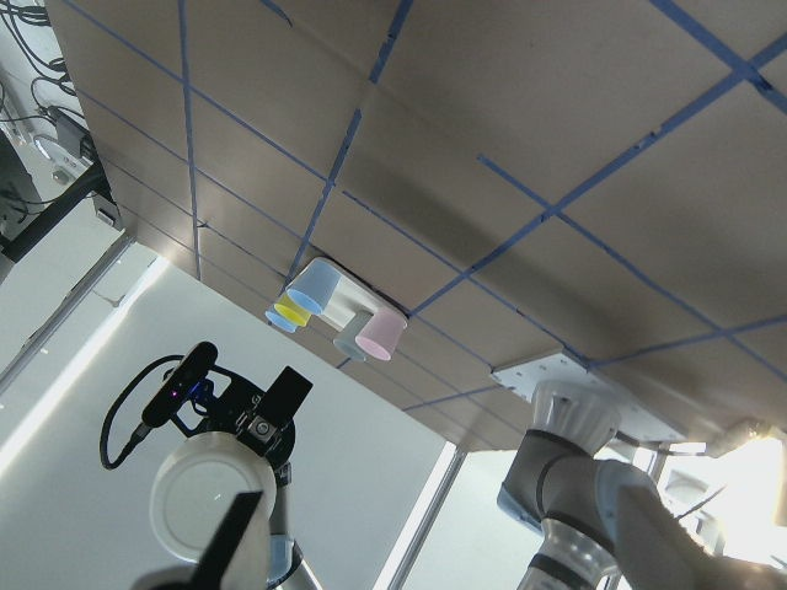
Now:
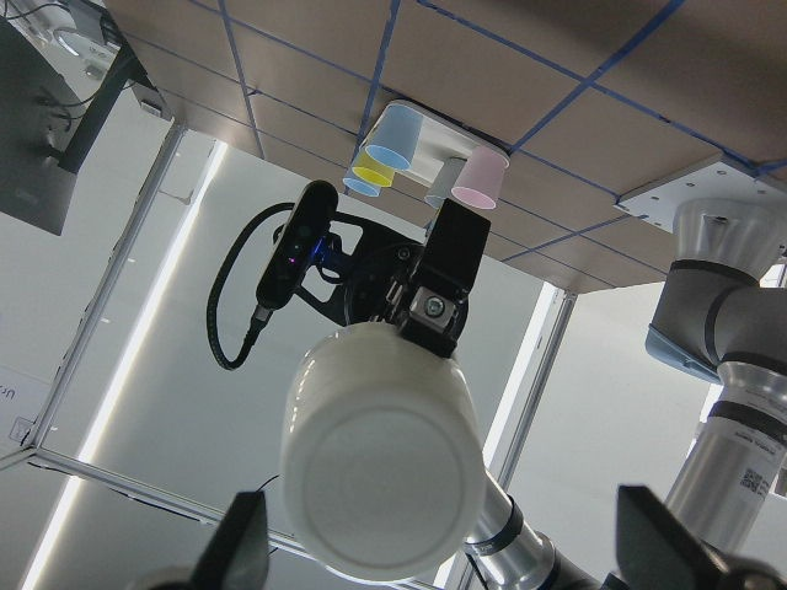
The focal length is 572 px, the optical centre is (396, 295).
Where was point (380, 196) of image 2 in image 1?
[296, 332]
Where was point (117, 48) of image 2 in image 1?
[89, 163]
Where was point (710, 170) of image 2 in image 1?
[555, 358]
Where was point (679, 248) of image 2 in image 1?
[533, 419]
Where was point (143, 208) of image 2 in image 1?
[72, 304]
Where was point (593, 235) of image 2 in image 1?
[476, 398]
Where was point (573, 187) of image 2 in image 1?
[458, 354]
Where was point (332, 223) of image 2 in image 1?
moved
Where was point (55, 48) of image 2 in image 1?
[31, 149]
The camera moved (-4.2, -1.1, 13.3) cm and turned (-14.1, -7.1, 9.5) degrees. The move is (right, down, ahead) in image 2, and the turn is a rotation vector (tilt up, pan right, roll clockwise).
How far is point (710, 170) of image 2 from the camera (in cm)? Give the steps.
In image 1: (555, 358)
Lens distortion: small
With the camera's turn undone = (555, 358) rotated by (14.1, 7.1, -9.5) degrees = (633, 182)
Parallax in x = 633 − 710 = -77 px
Pixels from centre = 633 − 396 = 237 px
Depth = (focal length × move right − pixels from centre × move ahead) / parallax = (572 × (-4.2) − 237 × 13.3) / (-77) = (-2402.4 − 3152.1) / (-77) = -5554.5 / (-77) = 72.1 cm
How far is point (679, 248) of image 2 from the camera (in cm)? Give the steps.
In image 1: (533, 419)
Lens distortion: small
With the camera's turn undone = (533, 419) rotated by (14.1, 7.1, -9.5) degrees = (615, 248)
Parallax in x = 615 − 679 = -64 px
Pixels from centre = 615 − 396 = 219 px
Depth = (focal length × move right − pixels from centre × move ahead) / parallax = (572 × (-4.2) − 219 × 13.3) / (-64) = (-2402.4 − 2912.7) / (-64) = -5315.1 / (-64) = 83.0 cm
